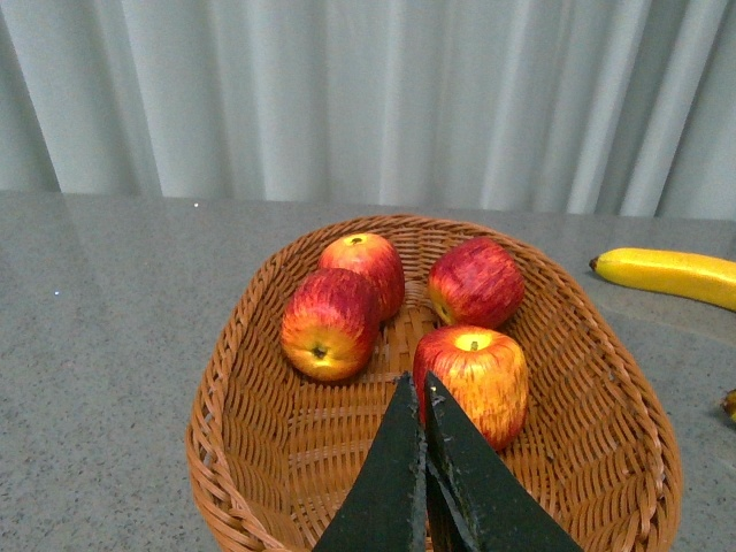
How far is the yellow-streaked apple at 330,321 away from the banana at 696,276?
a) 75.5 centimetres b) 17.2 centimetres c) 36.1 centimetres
c
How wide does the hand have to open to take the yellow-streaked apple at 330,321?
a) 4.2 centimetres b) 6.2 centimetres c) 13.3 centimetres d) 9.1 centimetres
b
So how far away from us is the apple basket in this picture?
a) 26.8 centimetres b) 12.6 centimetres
a
